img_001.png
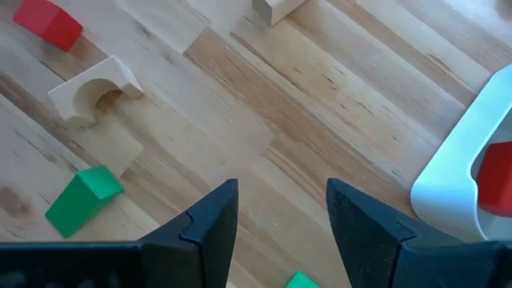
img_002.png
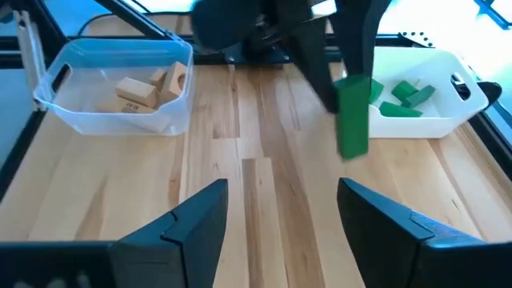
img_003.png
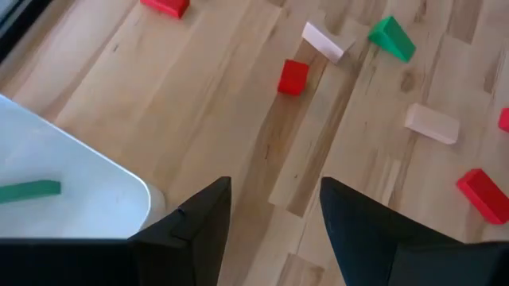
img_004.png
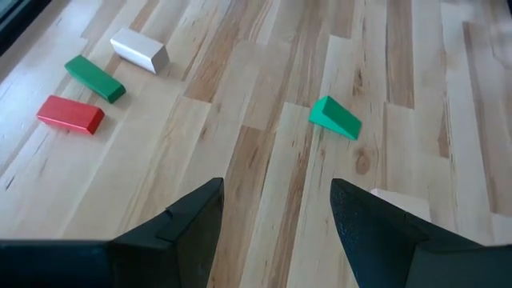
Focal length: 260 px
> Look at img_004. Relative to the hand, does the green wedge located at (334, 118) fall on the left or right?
Right.
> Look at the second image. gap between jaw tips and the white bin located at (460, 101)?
44.7 cm.
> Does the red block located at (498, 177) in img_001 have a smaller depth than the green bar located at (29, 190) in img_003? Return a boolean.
True
